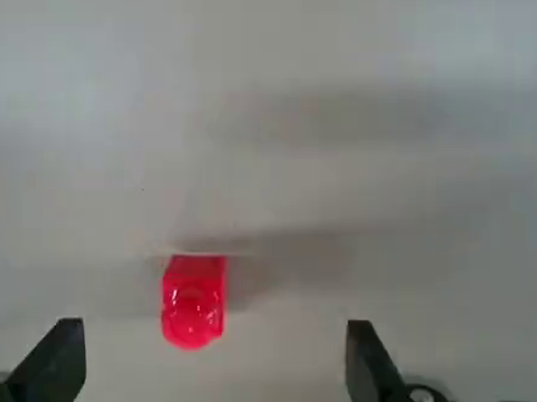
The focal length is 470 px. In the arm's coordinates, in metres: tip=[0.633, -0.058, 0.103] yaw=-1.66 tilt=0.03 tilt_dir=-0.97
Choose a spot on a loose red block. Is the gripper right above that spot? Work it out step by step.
Loose red block: at (195, 299)
Where the gripper would land: (226, 250)
Gap right in the picture ~ -0.014 m
Gap up in the picture ~ -0.015 m
Picture right, in the arm's axes = (cos(yaw), sin(yaw)) = (cos(-1.66), sin(-1.66)) = (-0.089, -0.996)
Picture up, in the arm's axes = (-sin(yaw), cos(yaw)) = (0.996, -0.089)
Move = gap right * picture right + gap up * picture up = -0.014 * (-0.089, -0.996) + (-0.015) * (0.996, -0.089) = (-0.014, 0.015) m
New position = tip + move = (0.633, -0.058) + (-0.014, 0.015) = (0.619, -0.043) m
Distance to move = sqrt((-0.014)**2 + 0.015**2) = 0.021 m
Lined up (within 0.02 m)? 0.021 >= 0.02, so no
